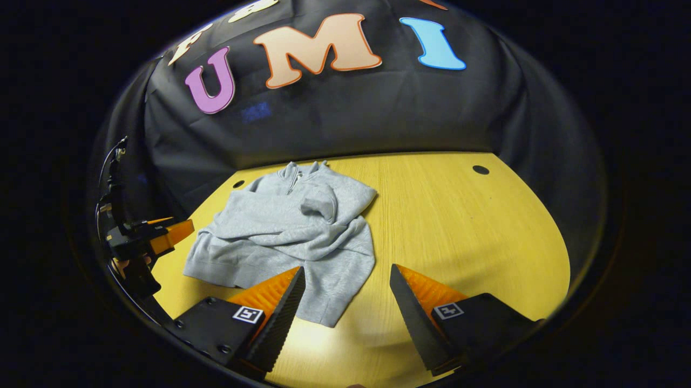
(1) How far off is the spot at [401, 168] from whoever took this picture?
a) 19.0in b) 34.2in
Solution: a
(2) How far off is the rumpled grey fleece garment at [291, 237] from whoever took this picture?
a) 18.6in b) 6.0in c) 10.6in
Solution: c
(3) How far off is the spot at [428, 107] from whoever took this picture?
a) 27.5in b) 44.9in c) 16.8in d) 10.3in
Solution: c
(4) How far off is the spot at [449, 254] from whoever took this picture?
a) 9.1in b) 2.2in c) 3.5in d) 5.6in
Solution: a
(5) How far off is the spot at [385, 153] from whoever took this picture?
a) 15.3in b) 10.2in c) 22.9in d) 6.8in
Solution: c
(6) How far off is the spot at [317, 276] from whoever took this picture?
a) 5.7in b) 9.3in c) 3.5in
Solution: b
